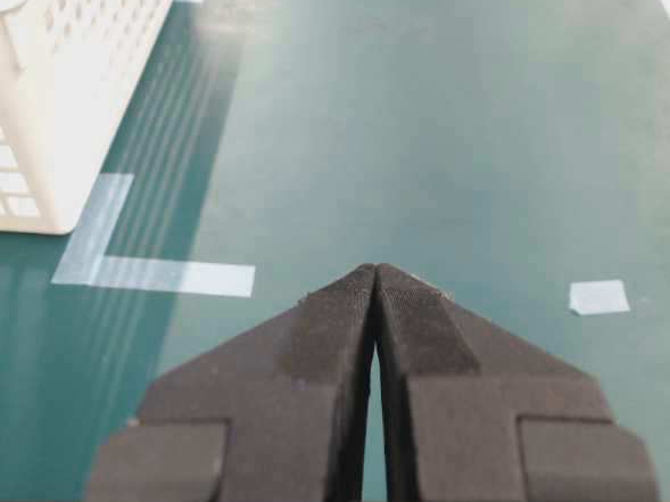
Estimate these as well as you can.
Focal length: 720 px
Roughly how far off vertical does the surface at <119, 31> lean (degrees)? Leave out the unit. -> 4
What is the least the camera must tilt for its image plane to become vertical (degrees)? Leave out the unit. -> 48
